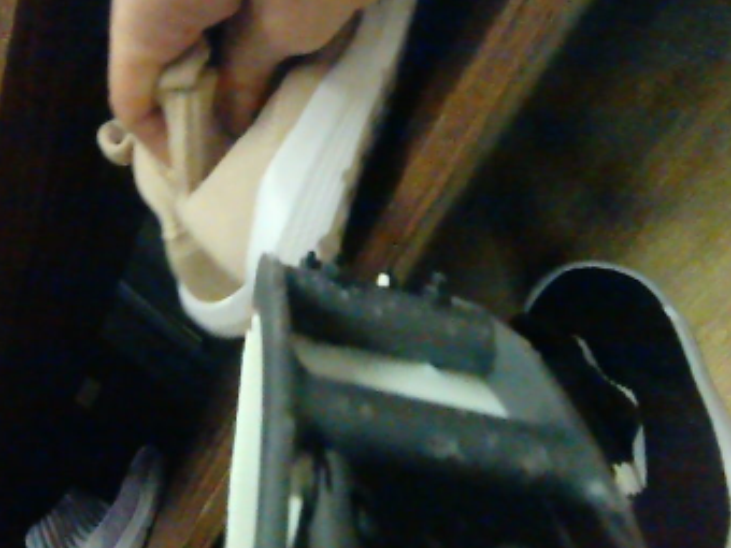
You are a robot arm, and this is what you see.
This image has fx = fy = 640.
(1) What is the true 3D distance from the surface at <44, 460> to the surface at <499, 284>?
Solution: 0.271m
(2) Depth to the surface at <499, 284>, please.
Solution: 0.360m
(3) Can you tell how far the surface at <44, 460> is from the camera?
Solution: 0.345m
